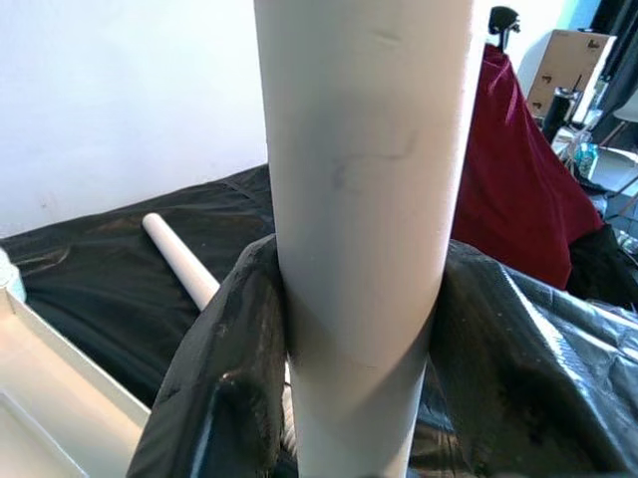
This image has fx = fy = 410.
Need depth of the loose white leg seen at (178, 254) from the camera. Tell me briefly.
54 centimetres.
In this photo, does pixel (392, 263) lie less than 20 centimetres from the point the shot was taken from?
yes
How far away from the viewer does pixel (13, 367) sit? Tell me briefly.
The depth is 39 centimetres.
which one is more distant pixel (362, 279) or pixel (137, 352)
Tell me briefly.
Pixel (137, 352) is further.
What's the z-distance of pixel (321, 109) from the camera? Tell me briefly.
Roughly 6 centimetres.
